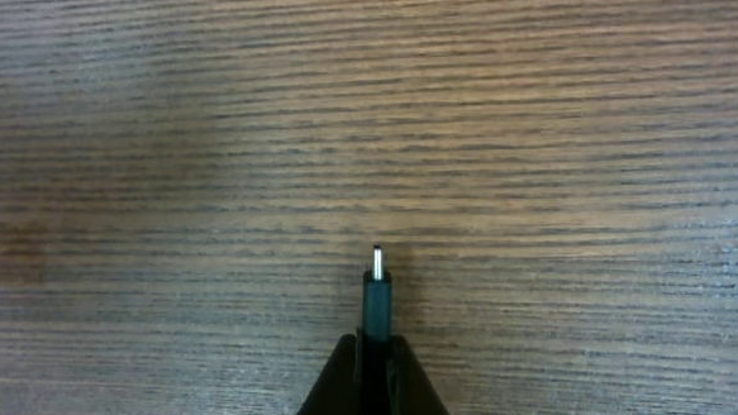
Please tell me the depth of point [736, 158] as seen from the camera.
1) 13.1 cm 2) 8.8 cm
2

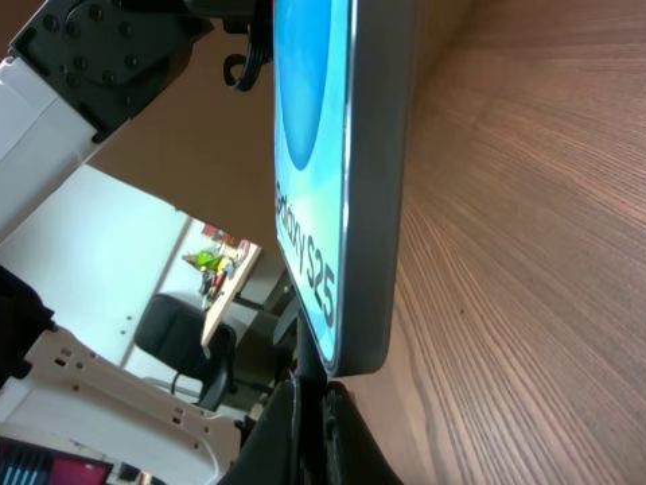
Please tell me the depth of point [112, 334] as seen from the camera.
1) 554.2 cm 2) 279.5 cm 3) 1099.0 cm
2

